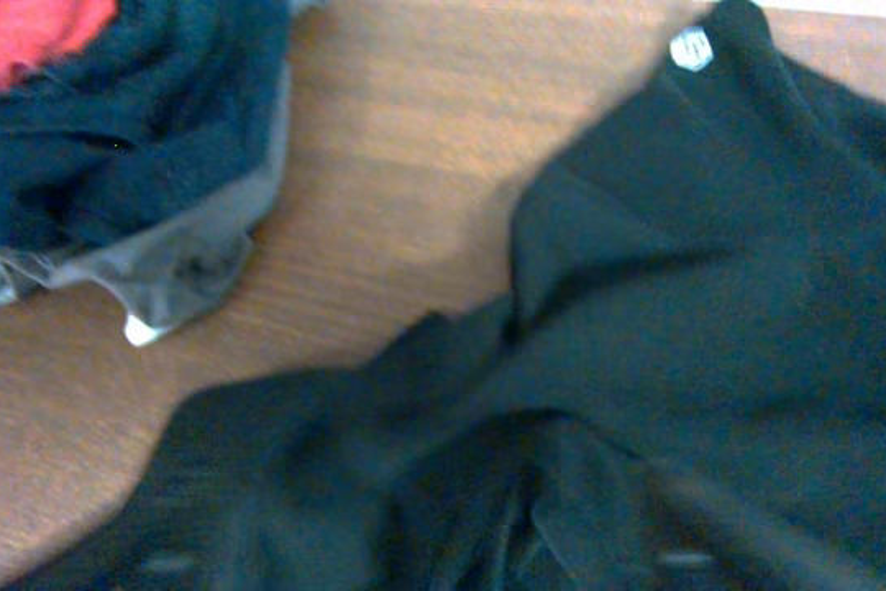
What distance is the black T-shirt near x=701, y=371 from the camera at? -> That's 202 millimeters.
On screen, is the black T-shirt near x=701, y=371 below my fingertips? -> No.
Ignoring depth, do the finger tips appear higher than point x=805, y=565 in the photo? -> Yes.
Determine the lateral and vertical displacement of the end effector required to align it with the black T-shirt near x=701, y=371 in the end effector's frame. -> It's 103 millimeters right and 42 millimeters down.
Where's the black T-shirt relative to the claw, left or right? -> I'd say right.
